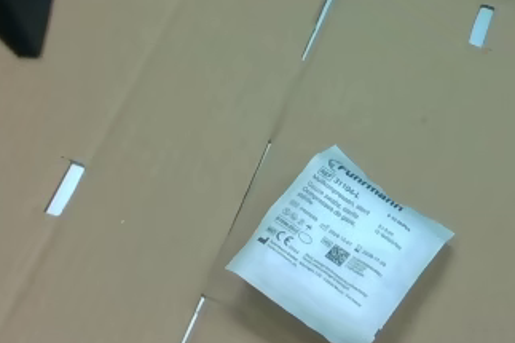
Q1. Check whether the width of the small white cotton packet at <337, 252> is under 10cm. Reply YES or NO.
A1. YES.

